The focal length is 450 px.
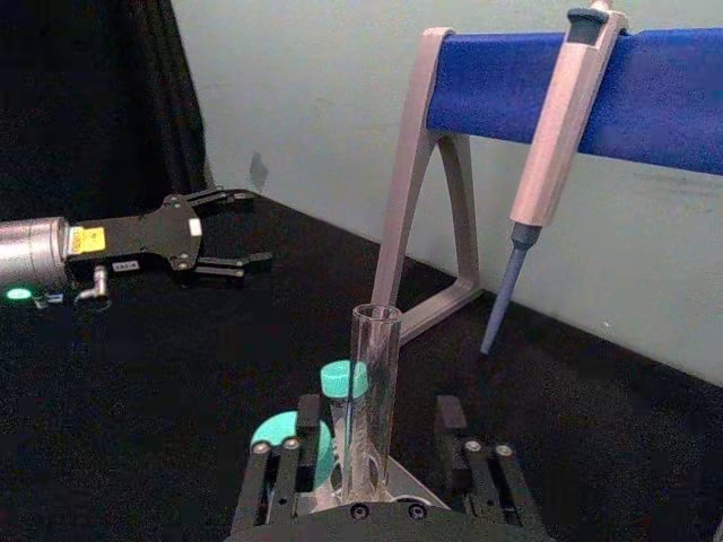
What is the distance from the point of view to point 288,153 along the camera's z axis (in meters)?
0.73

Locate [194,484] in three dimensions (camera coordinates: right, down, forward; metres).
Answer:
(-0.113, 0.148, 0.306)

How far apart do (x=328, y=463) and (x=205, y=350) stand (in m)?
0.29

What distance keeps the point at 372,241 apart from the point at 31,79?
0.66 meters

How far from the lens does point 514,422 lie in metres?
0.34

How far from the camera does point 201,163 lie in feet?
3.14

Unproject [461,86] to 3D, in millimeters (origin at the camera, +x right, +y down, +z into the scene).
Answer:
(75, -136, 325)

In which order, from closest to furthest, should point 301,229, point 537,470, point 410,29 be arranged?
1. point 537,470
2. point 410,29
3. point 301,229

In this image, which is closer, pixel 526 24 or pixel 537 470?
pixel 537 470

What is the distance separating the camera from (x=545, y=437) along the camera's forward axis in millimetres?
332

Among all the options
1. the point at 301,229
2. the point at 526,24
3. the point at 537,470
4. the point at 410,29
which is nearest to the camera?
the point at 537,470

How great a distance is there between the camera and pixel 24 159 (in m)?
0.78

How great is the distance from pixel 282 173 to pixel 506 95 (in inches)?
20.51

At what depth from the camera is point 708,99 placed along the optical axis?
8.71 inches

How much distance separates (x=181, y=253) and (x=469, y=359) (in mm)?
267

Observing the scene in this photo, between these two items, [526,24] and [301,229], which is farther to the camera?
[301,229]

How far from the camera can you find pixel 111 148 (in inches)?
34.29

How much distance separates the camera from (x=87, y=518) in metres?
0.29

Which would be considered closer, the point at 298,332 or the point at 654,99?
the point at 654,99

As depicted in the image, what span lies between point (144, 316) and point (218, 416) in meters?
0.20

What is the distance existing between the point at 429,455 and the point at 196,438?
178mm

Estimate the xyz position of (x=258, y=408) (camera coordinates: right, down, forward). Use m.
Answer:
(-0.083, 0.113, 0.367)

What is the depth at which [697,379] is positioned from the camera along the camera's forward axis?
376mm
